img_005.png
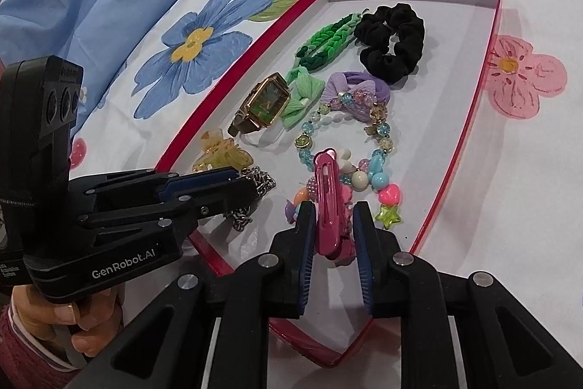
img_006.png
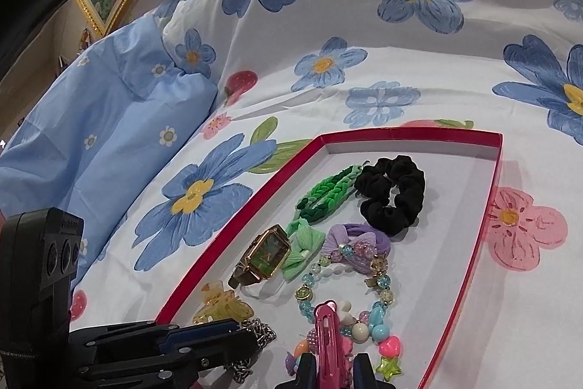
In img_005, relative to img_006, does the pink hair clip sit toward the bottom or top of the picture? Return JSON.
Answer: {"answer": "top"}
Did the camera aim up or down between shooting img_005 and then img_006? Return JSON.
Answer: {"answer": "up"}
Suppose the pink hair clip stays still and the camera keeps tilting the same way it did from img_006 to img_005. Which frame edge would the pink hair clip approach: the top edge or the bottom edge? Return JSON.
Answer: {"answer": "the top edge"}
